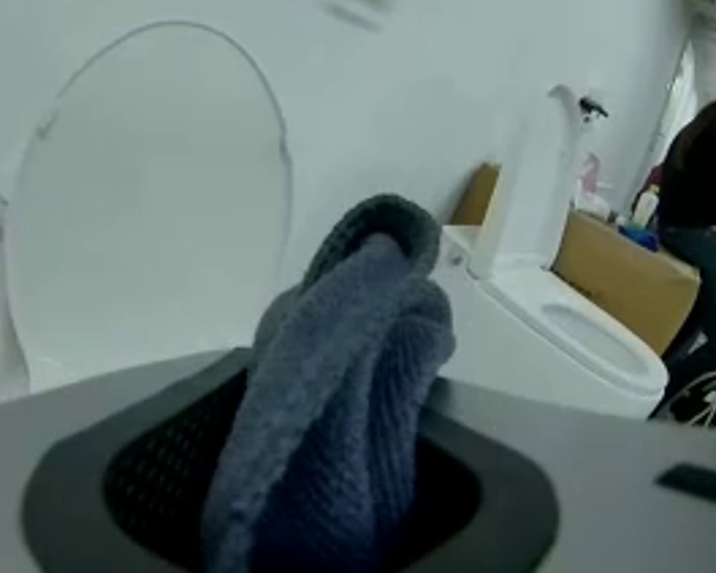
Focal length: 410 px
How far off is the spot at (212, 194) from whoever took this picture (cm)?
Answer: 45.4
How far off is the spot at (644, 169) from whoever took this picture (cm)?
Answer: 381.9
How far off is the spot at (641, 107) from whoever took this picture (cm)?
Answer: 283.2
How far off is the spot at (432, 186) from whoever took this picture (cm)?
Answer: 134.1
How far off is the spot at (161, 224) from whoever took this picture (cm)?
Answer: 42.5
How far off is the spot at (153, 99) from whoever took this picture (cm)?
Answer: 35.3
